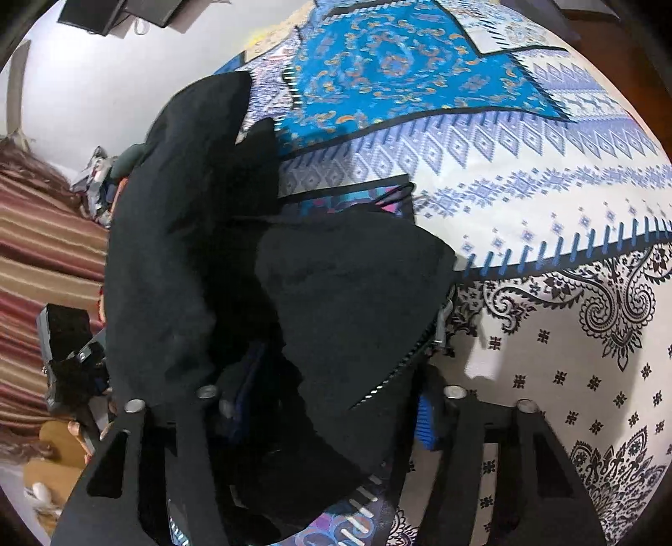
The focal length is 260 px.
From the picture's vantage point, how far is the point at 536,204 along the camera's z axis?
3.86 inches

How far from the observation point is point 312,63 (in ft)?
0.754

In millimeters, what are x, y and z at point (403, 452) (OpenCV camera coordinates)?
(34, 78, 94)

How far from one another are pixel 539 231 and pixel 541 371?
0.067 m

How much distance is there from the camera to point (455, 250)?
4.83 inches

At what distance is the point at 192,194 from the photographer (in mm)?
113

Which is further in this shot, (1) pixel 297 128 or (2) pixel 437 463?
(1) pixel 297 128

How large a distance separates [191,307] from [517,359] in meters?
0.146

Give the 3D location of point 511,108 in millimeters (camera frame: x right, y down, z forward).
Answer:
(127, -118, 117)

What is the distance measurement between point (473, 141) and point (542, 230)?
6.9 centimetres

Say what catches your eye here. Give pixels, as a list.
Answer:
- striped blanket (38, 260)
- bedspread (546, 201)

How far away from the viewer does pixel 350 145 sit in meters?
0.168

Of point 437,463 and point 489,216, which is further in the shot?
point 489,216

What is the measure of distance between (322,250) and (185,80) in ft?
4.863

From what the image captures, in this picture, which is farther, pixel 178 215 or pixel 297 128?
pixel 297 128

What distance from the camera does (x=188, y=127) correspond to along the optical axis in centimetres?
12.3

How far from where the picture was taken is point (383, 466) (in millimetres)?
94

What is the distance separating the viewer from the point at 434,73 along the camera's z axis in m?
0.175
